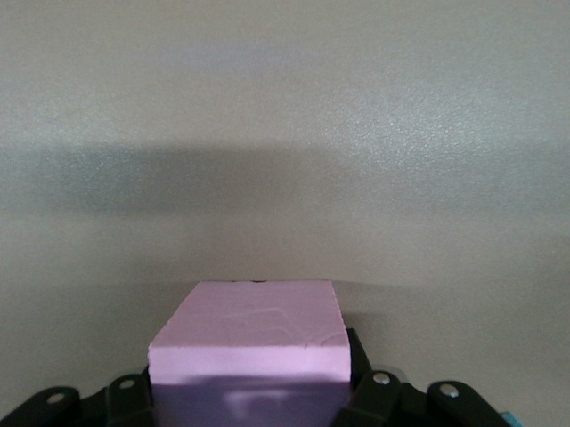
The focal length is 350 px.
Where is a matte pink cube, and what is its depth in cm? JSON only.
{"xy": [250, 353], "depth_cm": 10.7}
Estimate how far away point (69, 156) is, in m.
0.15
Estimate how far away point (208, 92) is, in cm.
14.9
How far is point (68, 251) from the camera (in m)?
0.16
